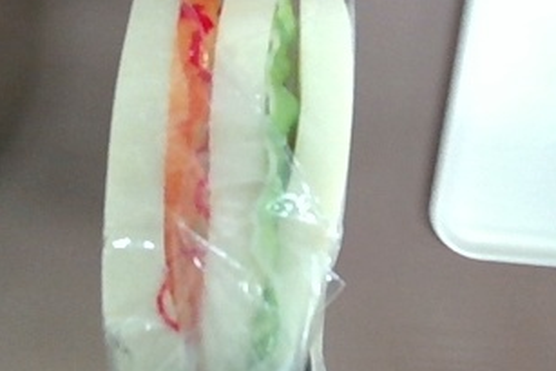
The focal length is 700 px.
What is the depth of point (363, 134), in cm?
42.2
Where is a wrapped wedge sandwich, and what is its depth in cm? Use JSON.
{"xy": [227, 241], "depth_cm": 11.8}
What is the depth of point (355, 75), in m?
0.409
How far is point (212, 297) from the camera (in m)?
0.115
